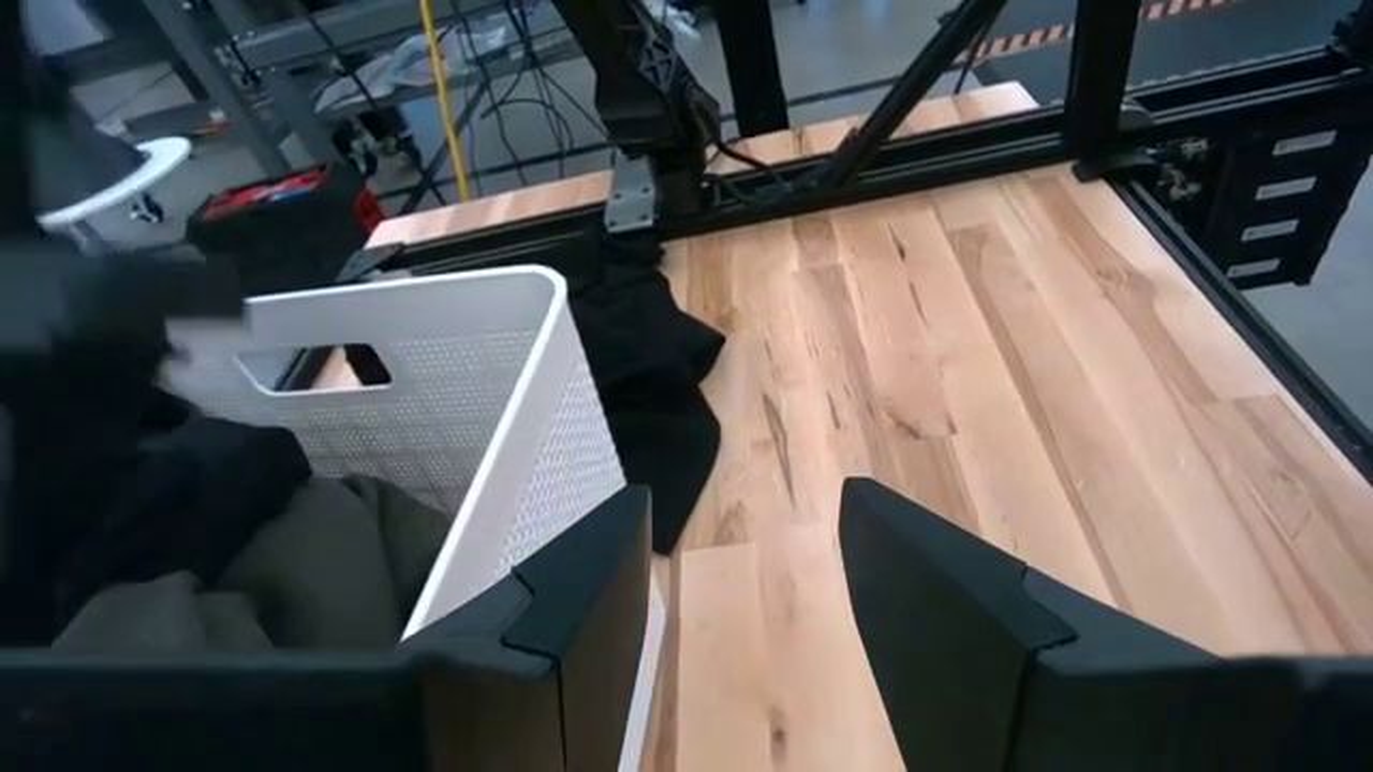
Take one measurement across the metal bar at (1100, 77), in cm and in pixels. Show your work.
Physical span ≈ 4.4 cm
Endpoints: (1068, 73), (1124, 80)
Span in the image = √((1124 - 1068)² + (80 - 73)²) = 56 px
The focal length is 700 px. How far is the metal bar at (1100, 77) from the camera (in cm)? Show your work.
Distance from the camera = focal length × physical span / span in the image = 700 × 4.4 / 56 = 55.0 cm
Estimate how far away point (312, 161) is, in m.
2.408
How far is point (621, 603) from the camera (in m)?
0.079
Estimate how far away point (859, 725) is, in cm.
34.5
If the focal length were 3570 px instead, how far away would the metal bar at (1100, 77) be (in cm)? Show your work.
Distance from the camera = focal length × physical span / span in the image = 3570 × 4.4 / 56 = 280.5 cm
